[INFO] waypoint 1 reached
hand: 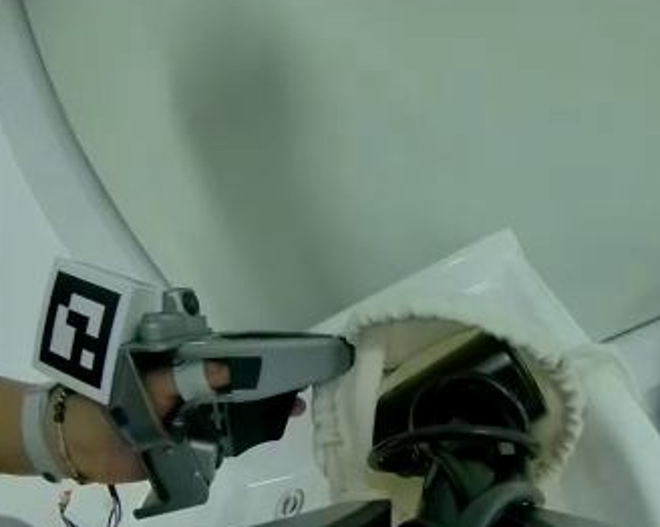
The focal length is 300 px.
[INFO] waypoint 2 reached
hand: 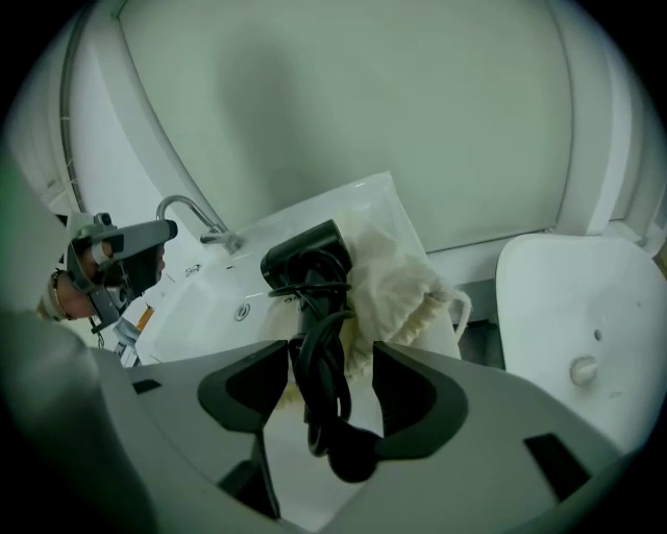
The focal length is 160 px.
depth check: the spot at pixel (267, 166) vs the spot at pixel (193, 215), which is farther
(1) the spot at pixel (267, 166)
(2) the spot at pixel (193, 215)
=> 2
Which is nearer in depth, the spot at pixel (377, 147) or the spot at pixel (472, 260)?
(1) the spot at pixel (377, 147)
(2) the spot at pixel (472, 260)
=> 1
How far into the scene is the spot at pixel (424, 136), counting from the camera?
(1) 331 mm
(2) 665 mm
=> 1
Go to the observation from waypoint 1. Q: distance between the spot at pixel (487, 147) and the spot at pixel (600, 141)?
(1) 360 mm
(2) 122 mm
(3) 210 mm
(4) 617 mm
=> 3
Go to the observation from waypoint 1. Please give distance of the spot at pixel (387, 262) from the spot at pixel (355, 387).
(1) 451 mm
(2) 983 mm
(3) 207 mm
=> 1
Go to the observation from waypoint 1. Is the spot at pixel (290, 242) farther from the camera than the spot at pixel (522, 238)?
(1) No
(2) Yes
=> 2
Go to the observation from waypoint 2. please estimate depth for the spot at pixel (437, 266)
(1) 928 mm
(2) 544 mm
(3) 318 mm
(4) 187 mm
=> 2
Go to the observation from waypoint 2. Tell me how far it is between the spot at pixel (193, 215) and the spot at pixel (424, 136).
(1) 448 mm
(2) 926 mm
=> 2
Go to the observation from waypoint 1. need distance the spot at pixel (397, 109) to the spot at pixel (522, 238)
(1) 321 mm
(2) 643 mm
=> 1
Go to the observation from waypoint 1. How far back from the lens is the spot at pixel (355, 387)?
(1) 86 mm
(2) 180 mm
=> 2
